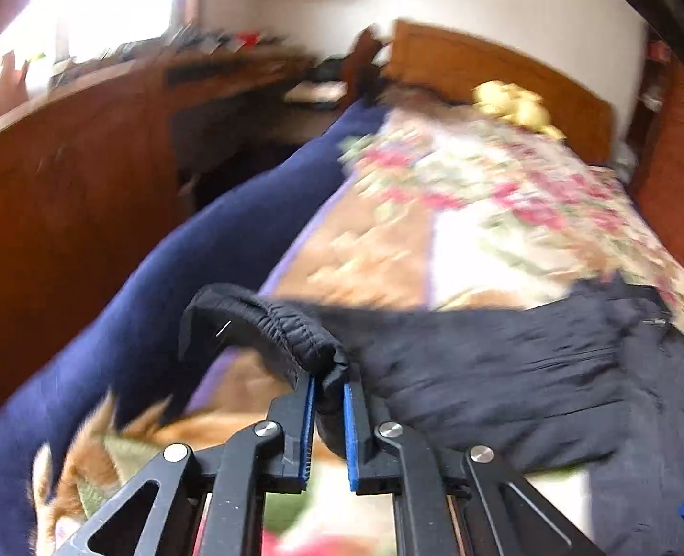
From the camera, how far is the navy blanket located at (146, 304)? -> Close to 18.6 cm.
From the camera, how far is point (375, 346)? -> Close to 21.1 cm.
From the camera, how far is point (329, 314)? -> Close to 22.8 cm.
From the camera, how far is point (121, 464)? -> Close to 10.9 cm.
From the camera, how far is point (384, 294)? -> Close to 27.5 cm.
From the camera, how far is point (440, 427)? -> Close to 17.0 cm.
